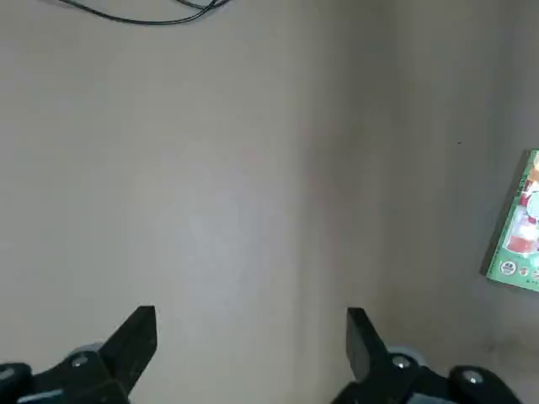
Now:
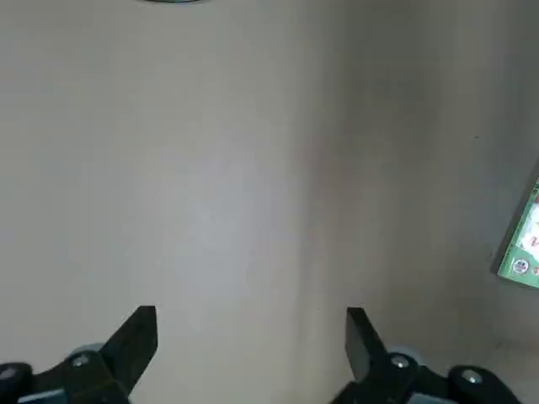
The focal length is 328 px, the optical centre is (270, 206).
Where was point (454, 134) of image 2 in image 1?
[436, 141]
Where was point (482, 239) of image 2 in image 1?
[470, 242]
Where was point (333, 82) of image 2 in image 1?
[317, 95]
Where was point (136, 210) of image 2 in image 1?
[131, 224]
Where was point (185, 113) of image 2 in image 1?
[176, 129]
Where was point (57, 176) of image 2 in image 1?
[53, 193]
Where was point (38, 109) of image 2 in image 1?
[34, 130]
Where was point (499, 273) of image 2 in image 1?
[488, 276]
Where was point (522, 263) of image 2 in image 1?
[510, 265]
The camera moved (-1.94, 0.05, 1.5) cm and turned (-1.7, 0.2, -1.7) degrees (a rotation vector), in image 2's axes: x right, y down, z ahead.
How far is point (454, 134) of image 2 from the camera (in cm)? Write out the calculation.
Match in image 1: (436, 141)
Lens distortion: small
Corrected for the turn = (436, 141) rotated by (1.7, -0.2, 1.7) degrees = (438, 136)
Parallax in x = 438 - 454 = -16 px
Pixels from centre = 438 - 270 = 168 px
Depth = (focal length * move right - pixels from centre * move ahead) / parallax = (328 * (-1.94) - 168 * 1.5) / (-16) = (-636.32 - 252) / (-16) = -888.32 / (-16) = 55.5 cm
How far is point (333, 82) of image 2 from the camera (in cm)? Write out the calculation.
Match in image 1: (317, 95)
Lens distortion: small
Corrected for the turn = (317, 95) rotated by (1.7, -0.2, 1.7) degrees = (320, 86)
Parallax in x = 320 - 333 = -13 px
Pixels from centre = 320 - 270 = 50 px
Depth = (focal length * move right - pixels from centre * move ahead) / parallax = (328 * (-1.94) - 50 * 1.5) / (-13) = (-636.32 - 75) / (-13) = -711.32 / (-13) = 54.7 cm
